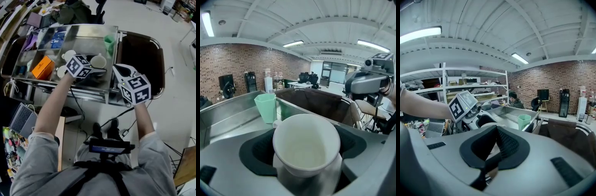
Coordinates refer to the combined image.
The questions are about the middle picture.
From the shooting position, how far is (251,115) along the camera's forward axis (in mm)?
244

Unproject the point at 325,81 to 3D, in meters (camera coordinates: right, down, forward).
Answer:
(2.644, -1.618, 5.492)

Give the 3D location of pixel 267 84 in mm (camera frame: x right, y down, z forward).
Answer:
(-1483, -642, 2905)

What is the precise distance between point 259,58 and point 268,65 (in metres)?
0.590

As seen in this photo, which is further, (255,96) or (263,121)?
(255,96)

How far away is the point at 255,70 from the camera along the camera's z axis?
2.582 metres

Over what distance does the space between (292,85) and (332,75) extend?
4793 millimetres

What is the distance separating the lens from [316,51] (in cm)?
382.4

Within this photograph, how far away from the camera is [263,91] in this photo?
297 millimetres

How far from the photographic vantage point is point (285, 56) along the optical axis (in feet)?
11.869

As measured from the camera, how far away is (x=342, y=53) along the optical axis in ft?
9.055

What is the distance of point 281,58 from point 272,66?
82.1cm

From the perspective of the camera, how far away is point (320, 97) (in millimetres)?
442

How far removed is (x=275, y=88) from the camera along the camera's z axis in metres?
3.468

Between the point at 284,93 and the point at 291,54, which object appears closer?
the point at 284,93

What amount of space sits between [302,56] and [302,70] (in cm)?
124.5

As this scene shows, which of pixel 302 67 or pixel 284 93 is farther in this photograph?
pixel 302 67

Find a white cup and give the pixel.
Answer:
(306, 148)
